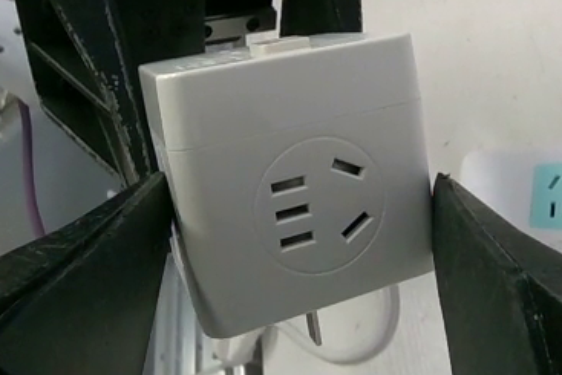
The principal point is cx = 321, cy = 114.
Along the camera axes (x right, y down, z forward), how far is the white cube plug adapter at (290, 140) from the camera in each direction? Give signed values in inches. (-0.3, 0.2, 5.1)
